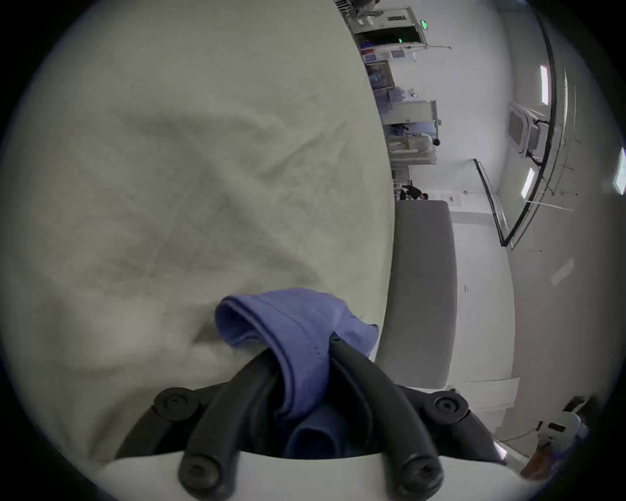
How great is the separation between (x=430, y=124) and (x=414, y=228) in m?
7.002

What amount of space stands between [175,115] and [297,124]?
182 millimetres

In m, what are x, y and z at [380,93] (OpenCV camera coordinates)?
(2.099, -4.936, 4.148)

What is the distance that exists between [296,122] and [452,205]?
8.970 meters

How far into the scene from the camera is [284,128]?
0.690ft

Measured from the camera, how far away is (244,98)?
0.147 metres

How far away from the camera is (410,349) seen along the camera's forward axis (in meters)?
0.953

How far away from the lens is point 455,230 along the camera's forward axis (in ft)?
21.727

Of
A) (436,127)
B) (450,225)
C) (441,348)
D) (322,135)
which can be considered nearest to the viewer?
(322,135)

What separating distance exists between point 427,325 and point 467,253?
746.8cm

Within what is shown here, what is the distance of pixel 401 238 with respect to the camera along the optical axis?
1.366 metres

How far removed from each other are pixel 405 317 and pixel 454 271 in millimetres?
472

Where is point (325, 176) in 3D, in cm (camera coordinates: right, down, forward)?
(2.2, -13.5, 31.6)

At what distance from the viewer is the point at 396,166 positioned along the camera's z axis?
6140mm

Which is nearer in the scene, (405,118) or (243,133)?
(243,133)

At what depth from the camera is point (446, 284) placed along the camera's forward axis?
3.365ft

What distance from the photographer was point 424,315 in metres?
1.015

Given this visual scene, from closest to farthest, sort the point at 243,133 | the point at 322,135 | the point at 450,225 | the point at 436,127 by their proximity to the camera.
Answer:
1. the point at 243,133
2. the point at 322,135
3. the point at 450,225
4. the point at 436,127

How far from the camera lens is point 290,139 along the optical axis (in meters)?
0.224

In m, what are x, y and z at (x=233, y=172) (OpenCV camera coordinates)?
(-0.075, -0.075, 0.156)

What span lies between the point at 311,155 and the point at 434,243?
1.309 meters

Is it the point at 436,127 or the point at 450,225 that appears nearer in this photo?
the point at 450,225

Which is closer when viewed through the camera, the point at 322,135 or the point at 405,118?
the point at 322,135
